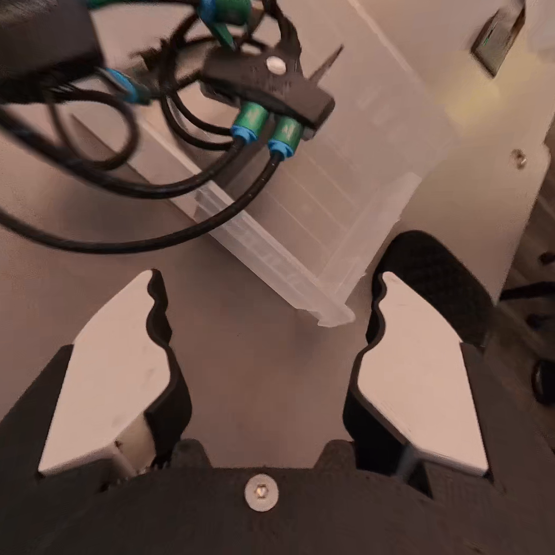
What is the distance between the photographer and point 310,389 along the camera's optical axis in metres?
0.29

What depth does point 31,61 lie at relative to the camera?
0.14m

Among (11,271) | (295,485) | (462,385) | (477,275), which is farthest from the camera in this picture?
(477,275)

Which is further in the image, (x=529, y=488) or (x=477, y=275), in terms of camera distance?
(x=477, y=275)

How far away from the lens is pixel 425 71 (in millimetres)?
440

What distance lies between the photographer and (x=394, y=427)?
0.206 ft

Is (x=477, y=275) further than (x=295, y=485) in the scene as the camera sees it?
Yes

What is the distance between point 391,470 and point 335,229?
0.29 meters

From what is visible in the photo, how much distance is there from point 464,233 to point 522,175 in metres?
0.18

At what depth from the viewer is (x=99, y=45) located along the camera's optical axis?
0.14 m

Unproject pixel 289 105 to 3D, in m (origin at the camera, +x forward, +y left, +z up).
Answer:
(0.209, -0.008, 0.118)

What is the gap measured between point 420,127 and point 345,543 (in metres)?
0.34

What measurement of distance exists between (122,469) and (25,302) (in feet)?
0.72

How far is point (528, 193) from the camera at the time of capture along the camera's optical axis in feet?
1.60

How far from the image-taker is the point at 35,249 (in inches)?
8.70

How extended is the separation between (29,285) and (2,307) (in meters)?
0.02

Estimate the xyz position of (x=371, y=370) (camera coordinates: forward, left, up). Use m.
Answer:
(0.076, -0.025, -0.025)

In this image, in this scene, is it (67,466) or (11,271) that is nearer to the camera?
(67,466)

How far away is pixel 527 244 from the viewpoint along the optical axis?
65.57 inches

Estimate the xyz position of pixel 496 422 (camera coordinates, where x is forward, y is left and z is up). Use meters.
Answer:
(0.064, -0.048, -0.032)

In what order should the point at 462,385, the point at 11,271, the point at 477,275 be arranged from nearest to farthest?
the point at 462,385 → the point at 11,271 → the point at 477,275

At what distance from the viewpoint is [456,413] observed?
6.6 cm

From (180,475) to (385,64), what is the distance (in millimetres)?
331
